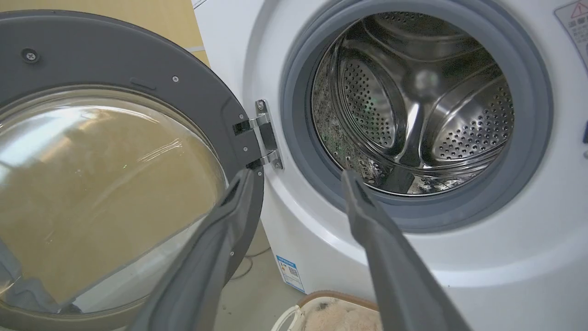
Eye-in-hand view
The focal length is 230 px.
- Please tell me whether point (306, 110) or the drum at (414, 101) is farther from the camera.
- the drum at (414, 101)
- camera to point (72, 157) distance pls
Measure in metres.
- 0.263 m
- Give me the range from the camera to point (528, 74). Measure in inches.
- 7.5 in
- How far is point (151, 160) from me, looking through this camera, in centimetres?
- 31.3 cm
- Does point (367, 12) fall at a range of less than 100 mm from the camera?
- no
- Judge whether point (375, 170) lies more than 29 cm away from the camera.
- yes
